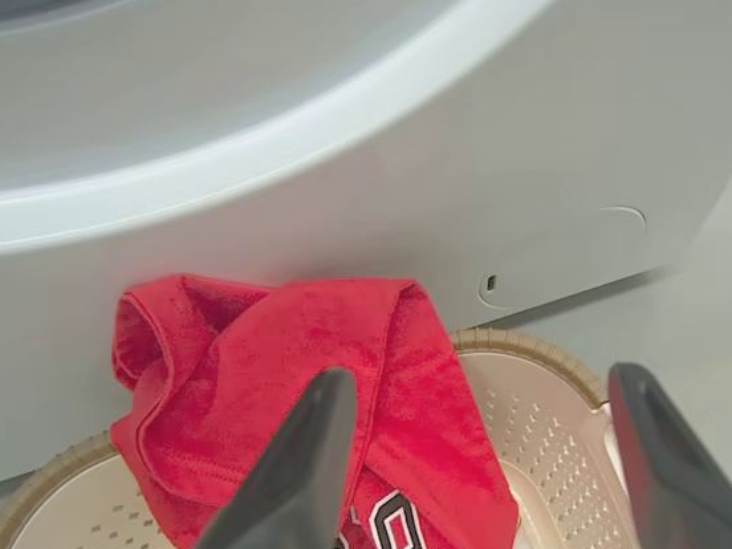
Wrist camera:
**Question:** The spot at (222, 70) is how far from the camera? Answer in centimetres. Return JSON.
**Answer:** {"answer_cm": 22.4}

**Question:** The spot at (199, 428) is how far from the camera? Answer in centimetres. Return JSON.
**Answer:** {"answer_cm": 27.9}

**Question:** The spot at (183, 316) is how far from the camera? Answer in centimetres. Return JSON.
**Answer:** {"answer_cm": 27.1}

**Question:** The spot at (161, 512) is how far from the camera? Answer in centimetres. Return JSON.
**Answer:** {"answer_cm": 29.6}

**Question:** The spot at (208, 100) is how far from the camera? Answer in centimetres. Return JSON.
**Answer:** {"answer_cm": 23.0}

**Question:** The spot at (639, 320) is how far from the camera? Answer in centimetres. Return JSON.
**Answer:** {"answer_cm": 46.6}

